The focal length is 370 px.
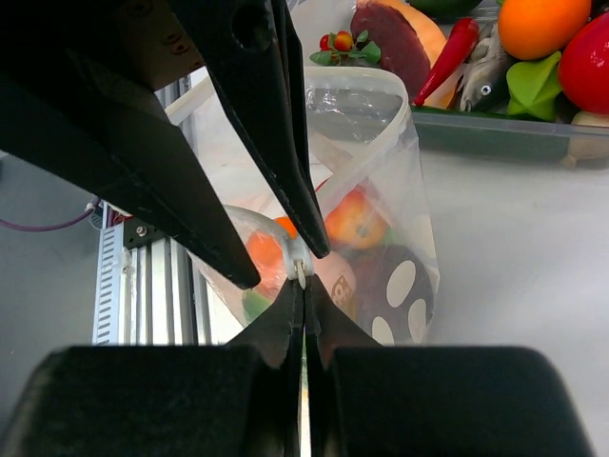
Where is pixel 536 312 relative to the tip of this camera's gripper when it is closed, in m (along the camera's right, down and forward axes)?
(0.196, 0.049, 0.166)

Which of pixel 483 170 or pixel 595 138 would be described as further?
pixel 483 170

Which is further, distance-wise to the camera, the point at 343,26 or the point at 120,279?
the point at 343,26

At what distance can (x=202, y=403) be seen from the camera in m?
0.031

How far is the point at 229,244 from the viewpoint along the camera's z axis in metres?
0.124

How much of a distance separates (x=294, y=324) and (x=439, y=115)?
29.9 cm

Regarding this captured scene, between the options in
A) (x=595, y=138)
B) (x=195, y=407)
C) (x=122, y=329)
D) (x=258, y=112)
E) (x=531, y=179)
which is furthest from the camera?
(x=122, y=329)

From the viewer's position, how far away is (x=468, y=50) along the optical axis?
15.98 inches

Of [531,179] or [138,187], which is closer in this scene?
[138,187]

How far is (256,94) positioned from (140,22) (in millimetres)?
42

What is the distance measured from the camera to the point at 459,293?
342 mm

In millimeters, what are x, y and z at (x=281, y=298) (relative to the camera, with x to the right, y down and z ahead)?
(-8, 20, 113)

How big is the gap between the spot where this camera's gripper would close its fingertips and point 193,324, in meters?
0.318

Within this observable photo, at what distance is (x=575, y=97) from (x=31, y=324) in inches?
26.89

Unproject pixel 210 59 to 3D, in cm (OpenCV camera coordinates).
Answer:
(-2.0, -3.5, 7.5)

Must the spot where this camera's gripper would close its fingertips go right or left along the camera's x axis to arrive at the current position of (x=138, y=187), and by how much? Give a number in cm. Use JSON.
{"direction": "left", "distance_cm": 4.0}

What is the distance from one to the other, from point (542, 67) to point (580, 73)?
0.048m

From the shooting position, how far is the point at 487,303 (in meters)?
0.331

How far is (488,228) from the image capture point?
360mm

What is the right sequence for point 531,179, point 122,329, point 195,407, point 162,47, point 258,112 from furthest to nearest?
point 122,329 > point 531,179 > point 162,47 > point 258,112 > point 195,407

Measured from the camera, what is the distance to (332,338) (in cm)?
8.3

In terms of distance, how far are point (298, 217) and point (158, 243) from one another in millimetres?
428

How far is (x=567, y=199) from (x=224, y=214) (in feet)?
1.143

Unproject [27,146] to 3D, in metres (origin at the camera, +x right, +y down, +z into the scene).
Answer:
(-0.060, -0.018, 0.078)

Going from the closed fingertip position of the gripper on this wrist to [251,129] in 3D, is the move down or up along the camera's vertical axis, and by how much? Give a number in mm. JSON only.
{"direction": "up", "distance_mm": 44}

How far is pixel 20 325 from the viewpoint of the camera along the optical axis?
0.515m

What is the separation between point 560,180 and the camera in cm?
35.6
